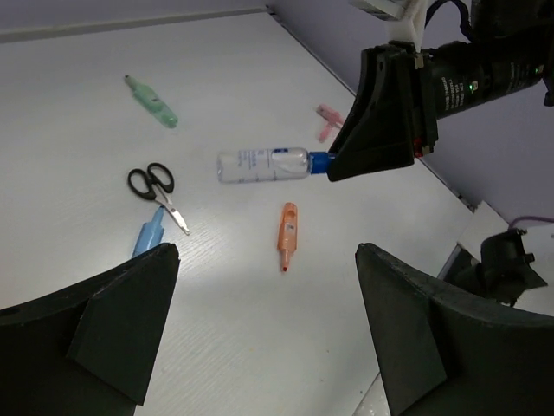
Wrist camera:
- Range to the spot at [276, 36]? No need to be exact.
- 31 in
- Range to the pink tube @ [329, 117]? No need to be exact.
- 27 in
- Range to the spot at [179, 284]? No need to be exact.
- 16 in
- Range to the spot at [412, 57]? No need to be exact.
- 11 in
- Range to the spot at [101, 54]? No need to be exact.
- 21 in
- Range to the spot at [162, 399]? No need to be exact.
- 13 in
